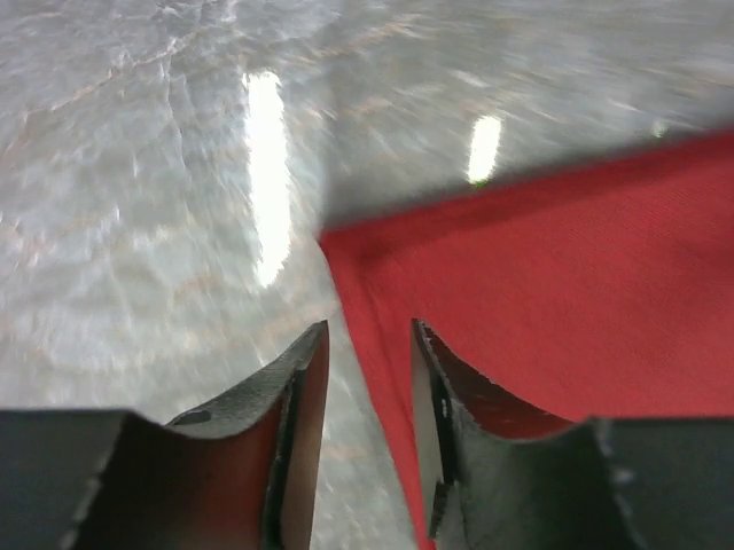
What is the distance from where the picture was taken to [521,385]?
23.3 cm

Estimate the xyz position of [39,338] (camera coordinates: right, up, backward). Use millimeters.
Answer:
(-162, -30, -215)

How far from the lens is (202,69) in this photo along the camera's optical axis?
0.538ft

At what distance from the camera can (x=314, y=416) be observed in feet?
0.359

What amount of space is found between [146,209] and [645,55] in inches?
8.13

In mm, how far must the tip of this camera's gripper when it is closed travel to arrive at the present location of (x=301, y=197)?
71

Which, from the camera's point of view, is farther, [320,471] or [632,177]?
[320,471]

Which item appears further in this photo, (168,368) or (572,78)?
(168,368)

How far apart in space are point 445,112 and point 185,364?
0.172 meters

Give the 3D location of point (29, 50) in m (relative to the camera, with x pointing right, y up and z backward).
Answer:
(-0.123, 0.081, -0.159)

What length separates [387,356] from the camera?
21.3 centimetres

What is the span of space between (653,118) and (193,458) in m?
0.204

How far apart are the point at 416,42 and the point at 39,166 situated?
0.156 meters

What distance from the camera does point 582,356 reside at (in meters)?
0.227

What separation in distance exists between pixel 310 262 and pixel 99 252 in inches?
3.64

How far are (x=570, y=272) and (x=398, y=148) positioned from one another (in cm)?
9.7

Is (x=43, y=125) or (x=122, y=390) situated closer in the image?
(x=43, y=125)

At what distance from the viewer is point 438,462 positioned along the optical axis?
8.4 cm

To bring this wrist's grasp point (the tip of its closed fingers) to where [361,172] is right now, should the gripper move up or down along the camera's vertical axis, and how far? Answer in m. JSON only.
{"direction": "up", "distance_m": 0.061}

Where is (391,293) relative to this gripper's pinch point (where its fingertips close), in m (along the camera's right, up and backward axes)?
(0.010, 0.011, -0.053)

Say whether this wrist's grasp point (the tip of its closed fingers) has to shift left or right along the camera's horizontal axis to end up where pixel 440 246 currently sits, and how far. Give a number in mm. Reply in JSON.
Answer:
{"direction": "right", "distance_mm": 31}

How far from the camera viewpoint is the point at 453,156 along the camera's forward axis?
183mm

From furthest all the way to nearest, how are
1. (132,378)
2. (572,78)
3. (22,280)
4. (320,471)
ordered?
1. (320,471)
2. (132,378)
3. (22,280)
4. (572,78)

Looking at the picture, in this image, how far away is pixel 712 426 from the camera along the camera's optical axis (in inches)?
1.33

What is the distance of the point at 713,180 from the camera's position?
0.616 ft

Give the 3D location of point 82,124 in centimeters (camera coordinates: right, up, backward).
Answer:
(-11.2, 5.9, -17.1)

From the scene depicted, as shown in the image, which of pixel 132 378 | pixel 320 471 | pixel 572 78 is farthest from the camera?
pixel 320 471
